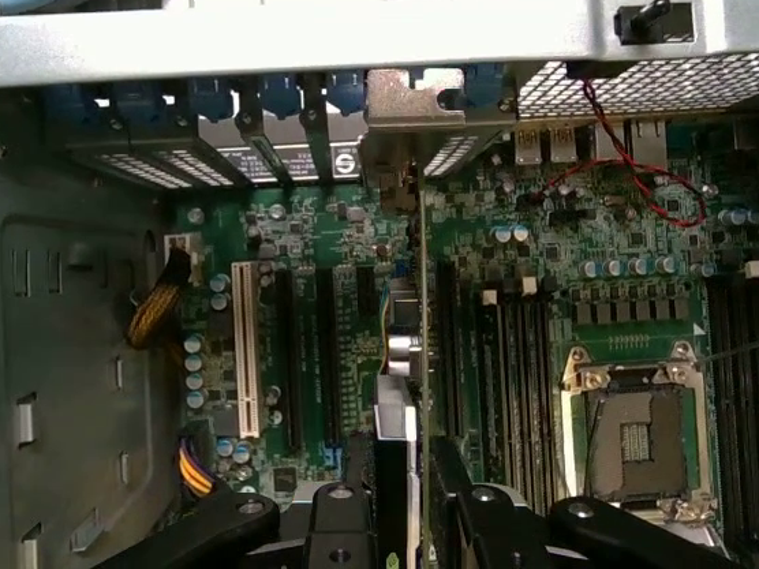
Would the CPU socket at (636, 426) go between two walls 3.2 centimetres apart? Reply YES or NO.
NO.
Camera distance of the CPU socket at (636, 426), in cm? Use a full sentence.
From the lens, the CPU socket at (636, 426) is about 27.7 centimetres away.
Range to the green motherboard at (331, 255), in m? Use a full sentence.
The green motherboard at (331, 255) lies at roughly 0.277 metres from the camera.
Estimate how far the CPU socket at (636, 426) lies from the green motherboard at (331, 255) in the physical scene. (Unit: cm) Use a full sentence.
The estimated distance from the CPU socket at (636, 426) to the green motherboard at (331, 255) is 18.2 centimetres.
